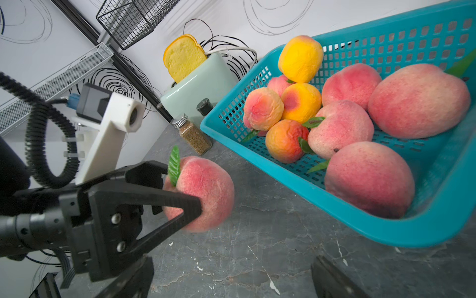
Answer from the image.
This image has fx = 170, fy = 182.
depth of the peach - 150 millimetres
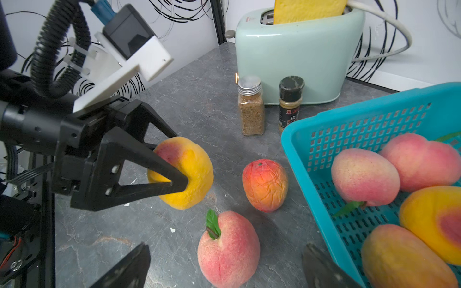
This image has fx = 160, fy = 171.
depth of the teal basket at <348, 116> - 221 millimetres
